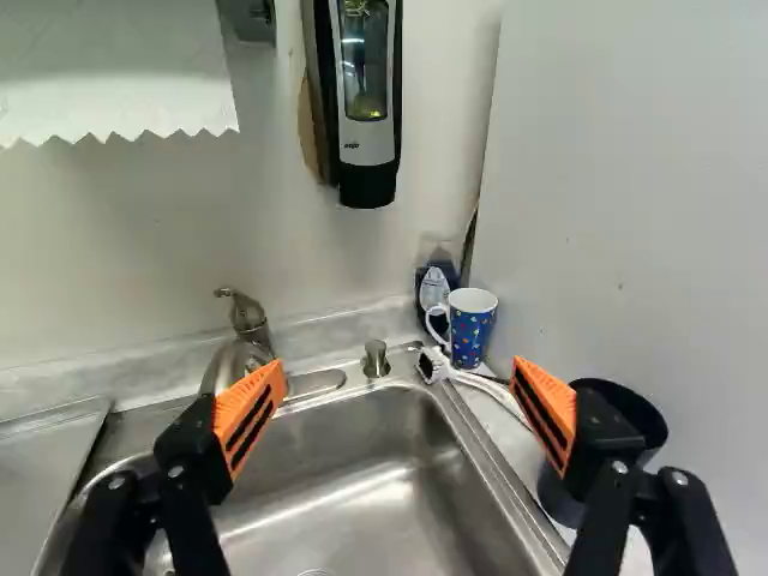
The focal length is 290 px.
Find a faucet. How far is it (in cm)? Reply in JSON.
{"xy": [250, 325], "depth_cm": 42.7}
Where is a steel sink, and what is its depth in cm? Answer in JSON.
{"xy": [361, 481], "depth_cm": 56.4}
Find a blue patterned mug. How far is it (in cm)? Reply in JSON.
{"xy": [471, 328], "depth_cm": 50.9}
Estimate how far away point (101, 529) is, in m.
0.08
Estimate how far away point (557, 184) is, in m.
0.37
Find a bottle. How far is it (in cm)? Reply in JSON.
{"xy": [435, 282], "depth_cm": 55.9}
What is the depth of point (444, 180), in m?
0.55
